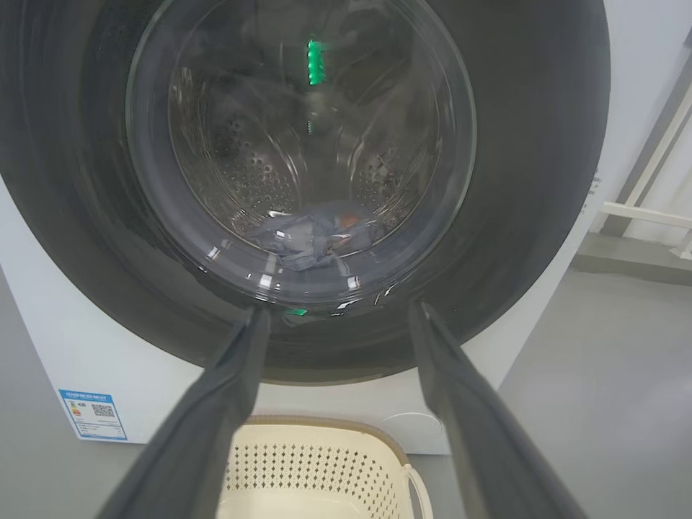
depth of the point at (144, 174)
Answer: About 31.5 cm.
What depth would a depth sensor at the camera report for the point at (12, 172)?
Answer: About 27.1 cm.
The point at (543, 82) or the point at (594, 187), farther from camera?
Answer: The point at (594, 187).
camera to the point at (104, 112) distance pls
Answer: About 27.9 cm.
